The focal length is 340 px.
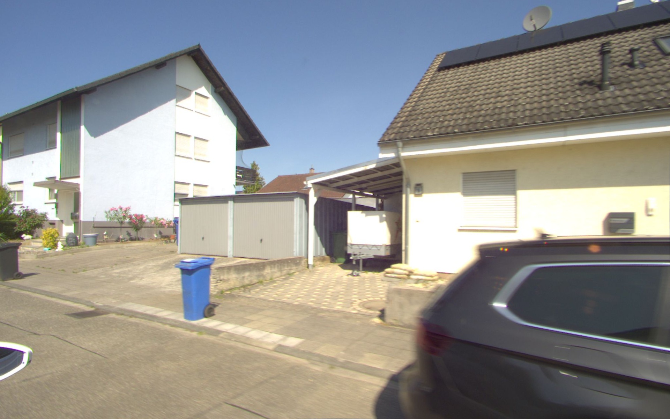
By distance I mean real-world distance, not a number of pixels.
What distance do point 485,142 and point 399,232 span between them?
3.72m

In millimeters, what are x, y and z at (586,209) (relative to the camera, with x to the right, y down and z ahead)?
(4915, -119, 6715)

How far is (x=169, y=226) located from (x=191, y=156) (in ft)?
14.1

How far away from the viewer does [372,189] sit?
12.9 meters

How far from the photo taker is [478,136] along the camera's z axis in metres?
7.11

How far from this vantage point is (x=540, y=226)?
710cm

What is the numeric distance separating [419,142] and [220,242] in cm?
767

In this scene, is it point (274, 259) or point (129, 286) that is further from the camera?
point (274, 259)

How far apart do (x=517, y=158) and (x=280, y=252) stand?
6901mm

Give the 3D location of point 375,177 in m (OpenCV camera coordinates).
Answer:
(1.22, -1.13, 10.38)

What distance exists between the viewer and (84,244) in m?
15.1

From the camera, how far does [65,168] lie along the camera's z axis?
56.0 feet

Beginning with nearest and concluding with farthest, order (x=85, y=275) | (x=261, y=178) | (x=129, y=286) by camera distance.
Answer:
(x=129, y=286) → (x=85, y=275) → (x=261, y=178)

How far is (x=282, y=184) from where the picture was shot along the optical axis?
134ft

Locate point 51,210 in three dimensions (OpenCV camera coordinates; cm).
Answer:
(-1529, -31, 1848)

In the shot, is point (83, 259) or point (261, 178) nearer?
point (83, 259)

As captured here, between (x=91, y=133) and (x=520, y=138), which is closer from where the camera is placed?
(x=520, y=138)

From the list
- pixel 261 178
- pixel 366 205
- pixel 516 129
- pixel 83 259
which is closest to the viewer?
pixel 516 129

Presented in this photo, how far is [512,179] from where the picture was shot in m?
7.42

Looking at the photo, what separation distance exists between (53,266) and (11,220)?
388 inches

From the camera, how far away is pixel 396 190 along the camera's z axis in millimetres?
13699

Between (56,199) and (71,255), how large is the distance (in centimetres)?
745

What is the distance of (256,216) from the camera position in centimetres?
1121
